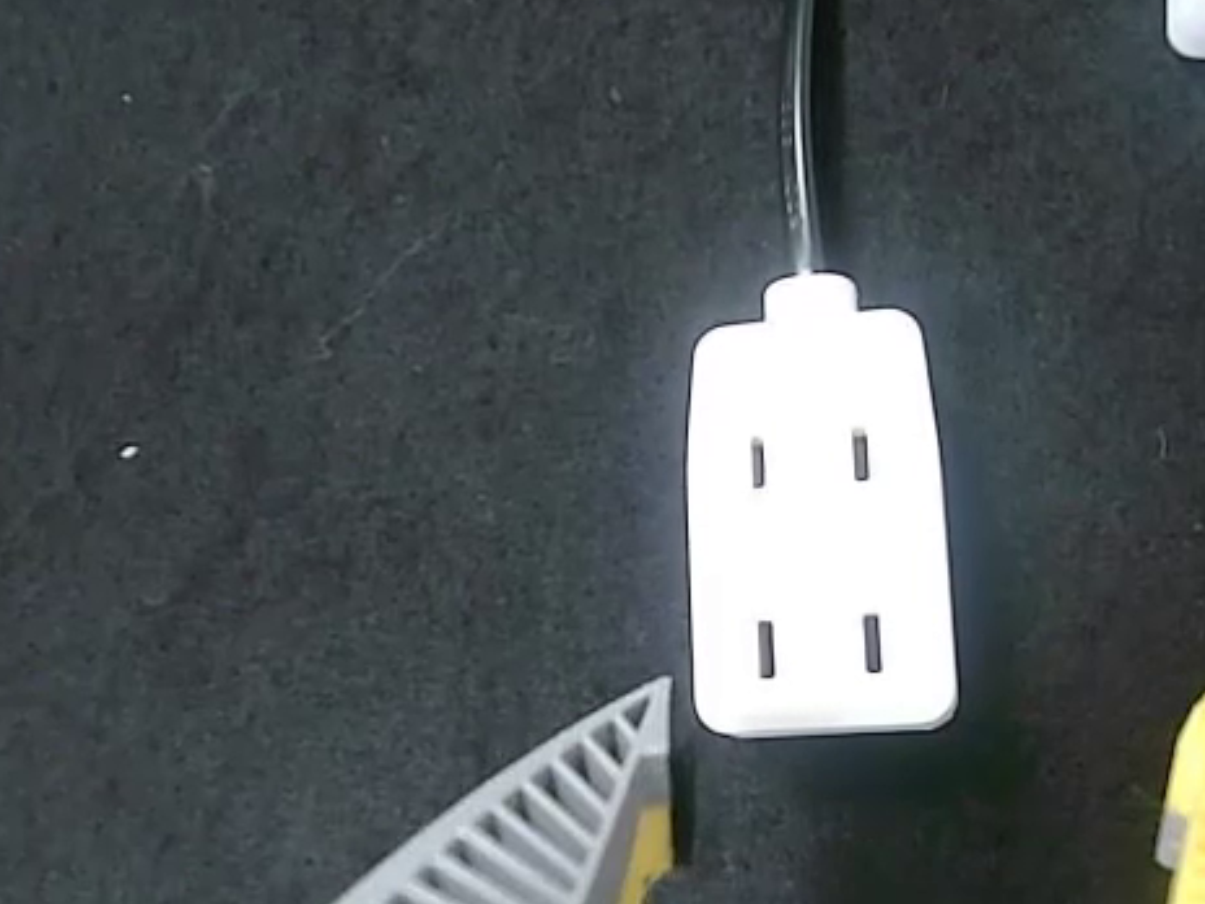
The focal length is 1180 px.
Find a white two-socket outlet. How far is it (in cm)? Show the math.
Location: (814, 479)
Endpoints: (806, 277), (827, 731)
Span in pixels = √((827 − 806)² + (731 − 277)²) = 454 px
Actual span ≈ 5.6 cm
Distance from the camera = focal length × actual span ÷ span in pixels = 1180 × 5.6 ÷ 454 = 14.6 cm
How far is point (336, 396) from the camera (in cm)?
16.2
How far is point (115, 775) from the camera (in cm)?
15.8
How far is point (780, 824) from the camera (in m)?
0.146
